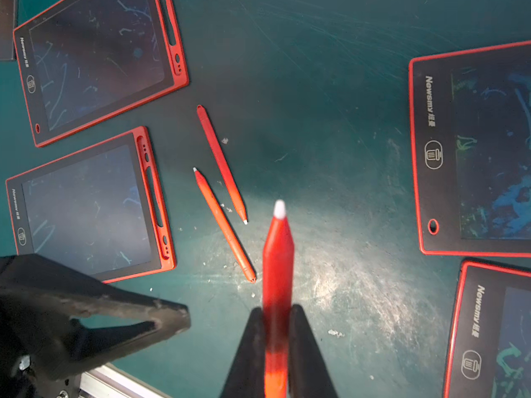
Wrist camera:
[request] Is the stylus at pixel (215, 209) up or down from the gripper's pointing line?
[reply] down
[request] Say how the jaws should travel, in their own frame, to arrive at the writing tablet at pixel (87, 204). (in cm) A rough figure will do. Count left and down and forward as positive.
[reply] +21, +9, +20
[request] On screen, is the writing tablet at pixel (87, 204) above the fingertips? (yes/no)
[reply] Yes
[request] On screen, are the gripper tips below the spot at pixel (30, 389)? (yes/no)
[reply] No
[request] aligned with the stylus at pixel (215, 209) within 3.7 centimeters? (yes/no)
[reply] No
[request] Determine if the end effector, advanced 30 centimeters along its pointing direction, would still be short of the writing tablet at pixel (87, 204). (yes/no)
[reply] No
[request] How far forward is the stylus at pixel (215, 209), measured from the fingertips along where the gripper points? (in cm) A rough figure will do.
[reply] 16
